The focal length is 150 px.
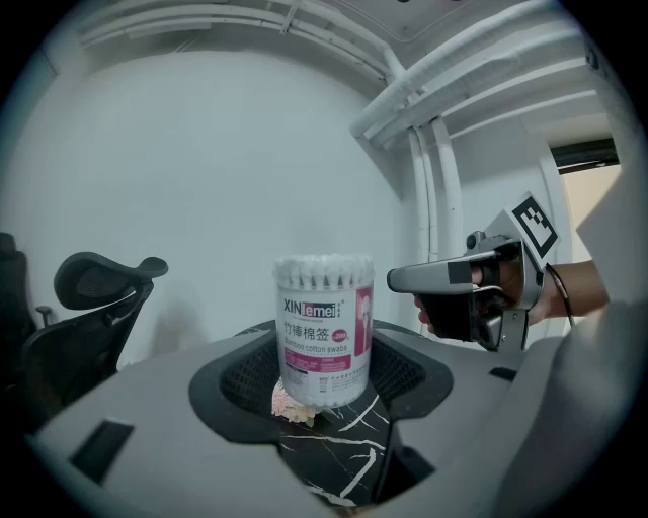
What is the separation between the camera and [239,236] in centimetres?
69.1

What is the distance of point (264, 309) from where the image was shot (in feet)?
2.456

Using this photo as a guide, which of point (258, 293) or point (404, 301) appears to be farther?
point (404, 301)

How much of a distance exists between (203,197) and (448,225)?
130.0 centimetres

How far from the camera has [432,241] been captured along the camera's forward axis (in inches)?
31.81

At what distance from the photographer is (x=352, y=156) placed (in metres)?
1.001

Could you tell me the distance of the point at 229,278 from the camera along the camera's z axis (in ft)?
2.202

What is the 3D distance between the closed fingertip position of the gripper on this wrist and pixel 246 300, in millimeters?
735

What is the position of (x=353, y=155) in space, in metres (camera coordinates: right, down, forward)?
(0.228, -0.767, 1.006)

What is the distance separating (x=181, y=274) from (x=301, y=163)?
876 mm

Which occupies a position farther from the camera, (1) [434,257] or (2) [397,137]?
(2) [397,137]

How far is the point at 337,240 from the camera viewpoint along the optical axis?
94.4 cm

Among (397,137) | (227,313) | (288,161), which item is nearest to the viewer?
(227,313)

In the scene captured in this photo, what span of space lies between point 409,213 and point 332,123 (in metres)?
0.947

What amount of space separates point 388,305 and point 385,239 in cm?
53.8

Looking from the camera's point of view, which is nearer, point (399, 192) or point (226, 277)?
point (226, 277)

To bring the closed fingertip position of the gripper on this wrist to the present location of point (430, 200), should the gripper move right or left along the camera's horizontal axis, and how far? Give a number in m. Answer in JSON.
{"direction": "right", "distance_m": 0.664}

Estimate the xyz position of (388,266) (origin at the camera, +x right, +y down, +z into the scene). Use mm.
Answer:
(517, 69, 1163)

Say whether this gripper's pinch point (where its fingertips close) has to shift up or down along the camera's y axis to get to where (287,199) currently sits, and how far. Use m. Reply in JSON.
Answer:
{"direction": "up", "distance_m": 0.372}

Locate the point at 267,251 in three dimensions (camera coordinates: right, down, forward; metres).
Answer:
(-0.283, -0.034, 0.755)

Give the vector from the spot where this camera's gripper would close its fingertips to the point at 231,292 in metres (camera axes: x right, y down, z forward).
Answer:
(-0.457, 0.118, 0.565)

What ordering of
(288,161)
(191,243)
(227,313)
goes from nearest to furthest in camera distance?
(191,243) → (227,313) → (288,161)

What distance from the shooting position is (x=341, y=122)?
95.9 cm

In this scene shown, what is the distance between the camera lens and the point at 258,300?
28.95 inches

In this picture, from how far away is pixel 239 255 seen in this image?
0.693m

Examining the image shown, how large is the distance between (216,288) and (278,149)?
32.68 inches

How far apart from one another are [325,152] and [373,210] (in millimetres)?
533
